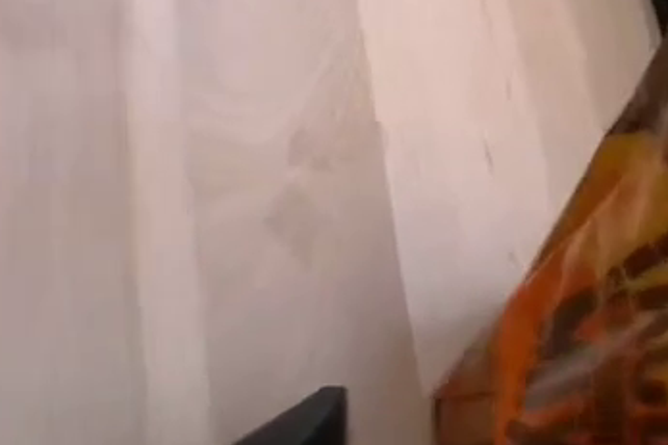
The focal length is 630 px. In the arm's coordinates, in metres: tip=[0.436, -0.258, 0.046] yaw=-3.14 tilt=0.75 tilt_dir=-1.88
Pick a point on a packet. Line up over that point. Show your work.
Packet: at (645, 392)
Spot straight below the gripper: (489, 418)
Gap right in the image ≈ 0.005 m
Gap up in the image ≈ -0.003 m
Image right, in the arm's axes = (cos(yaw), sin(yaw)) = (cos(-3.14), sin(-3.14)) = (-1.000, -0.002)
Image up, in the arm's axes = (-sin(yaw), cos(yaw)) = (0.002, -1.000)
Move = gap right × image right + gap up × image up = 0.005 × (-1.000, -0.002) + (-0.003) × (0.002, -1.000) = (-0.005, 0.003) m
Goal = tip + move = (0.436, -0.258) + (-0.005, 0.003) = (0.431, -0.255) m
Length of the move = √((-0.005)² + 0.003²) = 0.006 m
Already lined up (within 0.02 m)? 0.006 < 0.02, so yes
